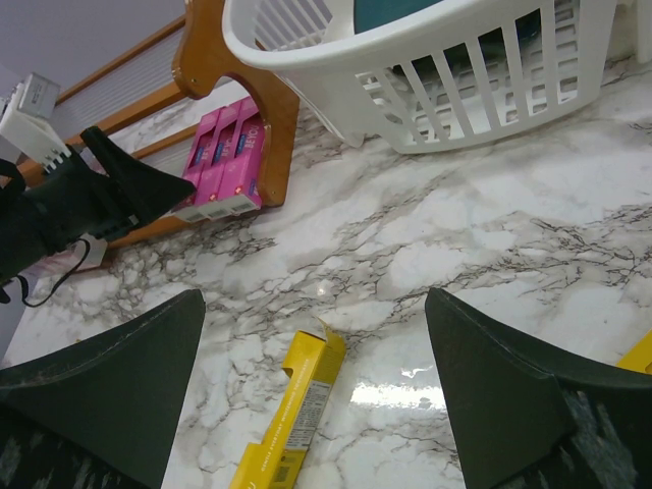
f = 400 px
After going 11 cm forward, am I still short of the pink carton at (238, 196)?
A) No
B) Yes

B

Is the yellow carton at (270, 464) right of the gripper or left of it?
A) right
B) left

B

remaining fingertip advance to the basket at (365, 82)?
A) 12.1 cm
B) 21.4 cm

B

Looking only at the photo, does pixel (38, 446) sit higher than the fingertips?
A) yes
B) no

B

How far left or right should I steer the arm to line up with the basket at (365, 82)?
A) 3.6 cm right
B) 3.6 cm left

A

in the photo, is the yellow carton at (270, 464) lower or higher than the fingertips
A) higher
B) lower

B

